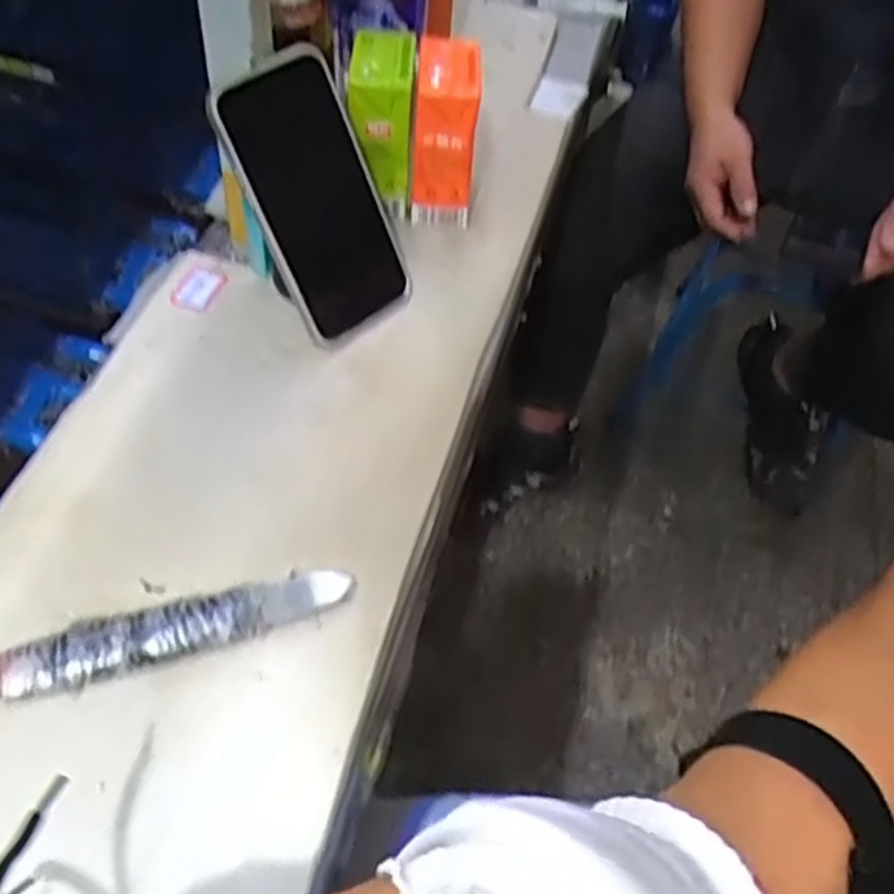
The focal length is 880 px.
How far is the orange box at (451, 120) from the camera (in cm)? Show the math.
Endpoints: (452, 37), (440, 222)
Physical size ~ 12.8 cm
Apparent size = sqrt((452 - 440)**2 + (222 - 37)**2) = 185 px
Distance from the camera = focal length * physical size / apparent size = 880 * 12.8 / 185 = 60.9 cm
